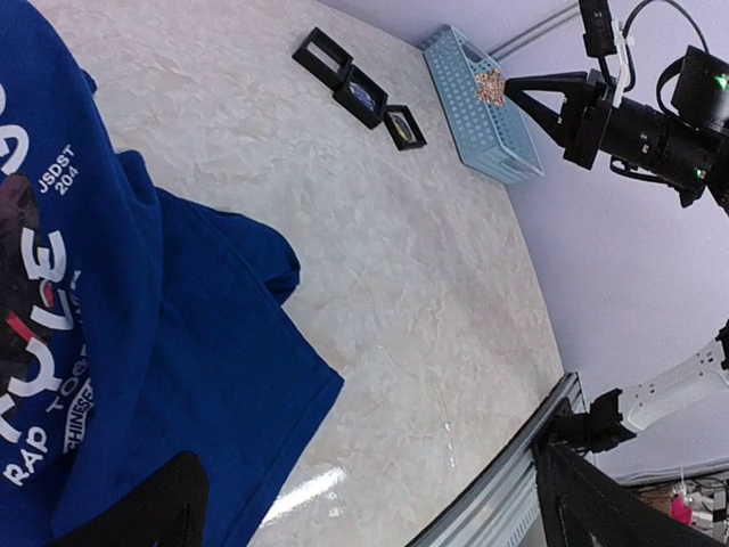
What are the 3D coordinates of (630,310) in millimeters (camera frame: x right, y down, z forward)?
(530, 78, 673)

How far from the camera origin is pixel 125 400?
0.578ft

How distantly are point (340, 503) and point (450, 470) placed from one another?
16.1 centimetres

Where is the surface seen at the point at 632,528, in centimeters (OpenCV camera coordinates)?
(5.2, 5.0, 5.4)

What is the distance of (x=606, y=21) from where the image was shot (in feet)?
0.76

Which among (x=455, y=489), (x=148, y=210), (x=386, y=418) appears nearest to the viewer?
(x=148, y=210)

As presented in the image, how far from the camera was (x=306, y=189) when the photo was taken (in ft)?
1.27

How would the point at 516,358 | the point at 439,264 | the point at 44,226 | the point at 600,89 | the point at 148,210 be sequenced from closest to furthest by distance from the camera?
the point at 44,226, the point at 148,210, the point at 600,89, the point at 439,264, the point at 516,358

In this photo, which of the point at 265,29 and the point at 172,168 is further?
the point at 265,29

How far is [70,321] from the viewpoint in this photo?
0.555ft

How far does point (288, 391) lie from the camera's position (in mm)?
298

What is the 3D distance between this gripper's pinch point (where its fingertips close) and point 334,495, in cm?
24.7

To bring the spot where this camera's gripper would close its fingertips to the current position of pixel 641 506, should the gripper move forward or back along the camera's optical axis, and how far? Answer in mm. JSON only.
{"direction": "back", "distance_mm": 32}

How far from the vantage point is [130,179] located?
22.9 cm

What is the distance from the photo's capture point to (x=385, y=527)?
321 millimetres

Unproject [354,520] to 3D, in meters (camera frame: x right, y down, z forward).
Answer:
(-0.008, 0.216, 0.302)

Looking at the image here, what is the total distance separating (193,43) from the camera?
33.5 centimetres

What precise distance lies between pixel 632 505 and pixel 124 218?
23.3 cm

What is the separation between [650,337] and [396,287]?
1.913ft

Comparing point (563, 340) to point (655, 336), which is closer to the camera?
point (655, 336)

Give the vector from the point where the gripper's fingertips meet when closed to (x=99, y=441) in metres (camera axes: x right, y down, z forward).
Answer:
(-0.127, 0.029, 0.058)

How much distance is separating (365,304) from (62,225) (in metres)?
0.28

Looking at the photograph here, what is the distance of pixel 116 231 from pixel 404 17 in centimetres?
65.6

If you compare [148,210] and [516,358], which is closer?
[148,210]

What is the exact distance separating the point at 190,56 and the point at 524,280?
63.4 centimetres

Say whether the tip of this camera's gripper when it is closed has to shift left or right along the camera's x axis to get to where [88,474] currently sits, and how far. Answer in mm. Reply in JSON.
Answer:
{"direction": "left", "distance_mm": 135}

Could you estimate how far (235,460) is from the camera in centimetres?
24.9
